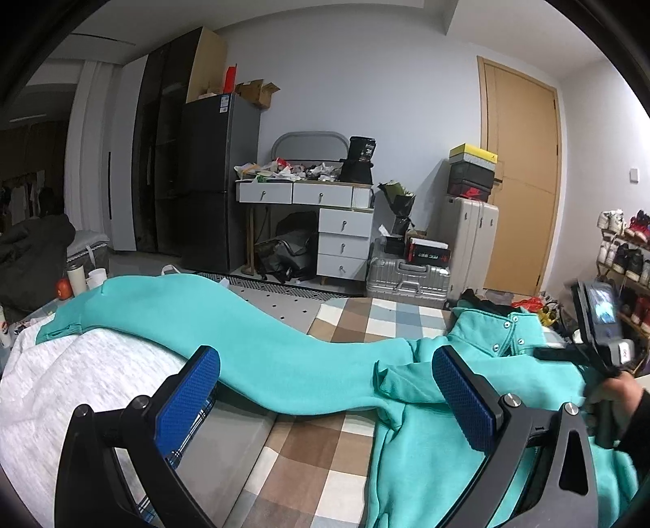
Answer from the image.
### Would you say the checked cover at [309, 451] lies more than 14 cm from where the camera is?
yes

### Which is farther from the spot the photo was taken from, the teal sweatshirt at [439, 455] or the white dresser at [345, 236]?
the white dresser

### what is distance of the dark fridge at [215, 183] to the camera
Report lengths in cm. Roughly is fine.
154 cm

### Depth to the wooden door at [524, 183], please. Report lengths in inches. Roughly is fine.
60 in

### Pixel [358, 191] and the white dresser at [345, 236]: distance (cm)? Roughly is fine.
29 cm

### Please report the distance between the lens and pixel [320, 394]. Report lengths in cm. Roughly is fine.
27 cm

